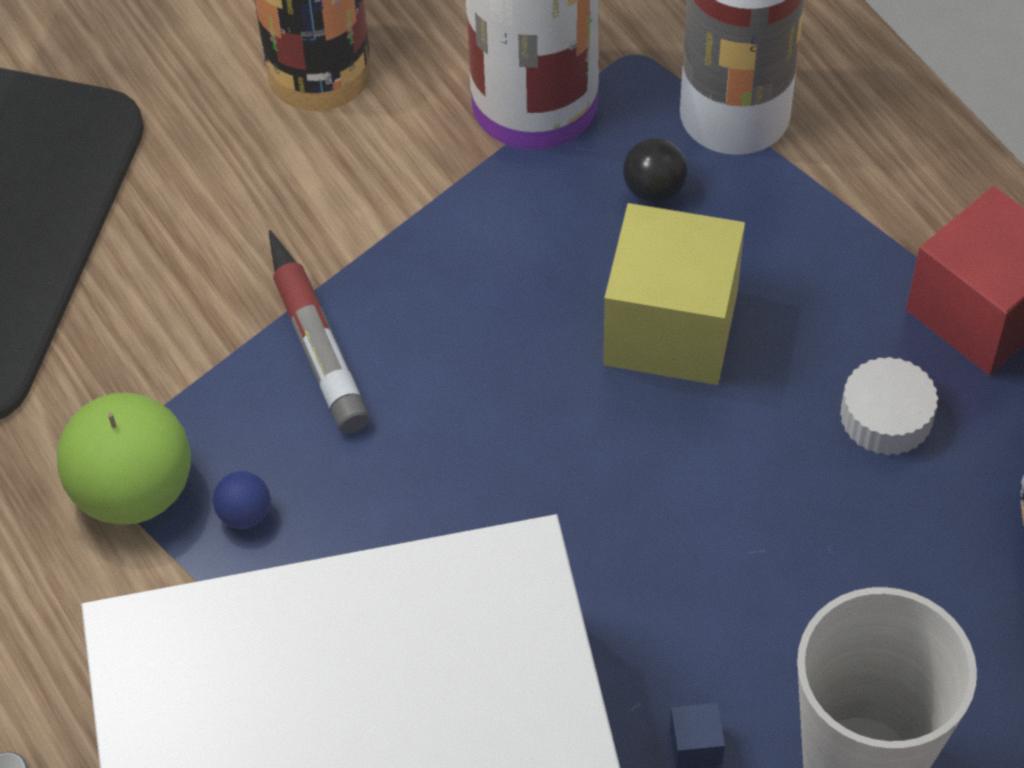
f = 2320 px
The range from the camera to the ball at <655, 170> is 1.205 m.
The range from the camera to the marker at <318, 340> is 1.167 m.
The depth of the cube at <975, 281> is 1.130 m.
The camera is separated from the spot at <490, 51> by 1.198 m.
The camera's distance to the cup at <882, 681> comes out to 1.035 m.
Between the spot at <237, 256> and the spot at <173, 753>, the greater distance from the camera belongs to the spot at <237, 256>.
The marker at <318, 340> and the ball at <655, 170> are 0.197 m apart.
From where the picture was taken, the spot at <570, 170> is about 1.244 m away.
